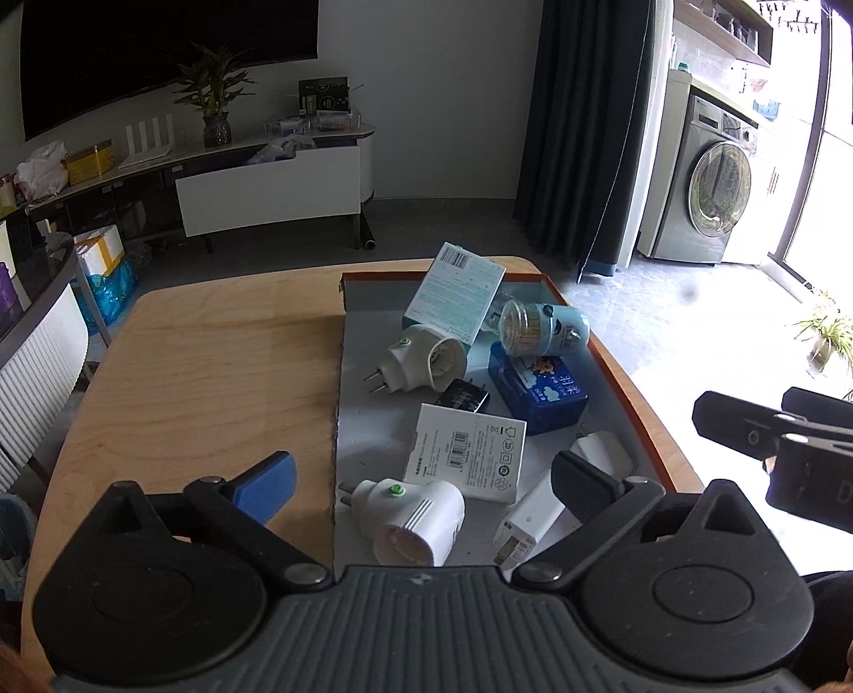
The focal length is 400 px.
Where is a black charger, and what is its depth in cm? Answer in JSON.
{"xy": [463, 397], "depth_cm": 29.6}
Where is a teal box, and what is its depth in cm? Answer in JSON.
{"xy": [456, 293], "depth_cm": 35.2}
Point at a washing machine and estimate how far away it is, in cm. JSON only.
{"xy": [709, 198], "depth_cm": 128.1}
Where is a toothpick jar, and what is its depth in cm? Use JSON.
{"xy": [544, 328], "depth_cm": 29.1}
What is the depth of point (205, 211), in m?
1.001
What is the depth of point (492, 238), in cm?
145.5
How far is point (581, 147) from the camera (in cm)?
108.9
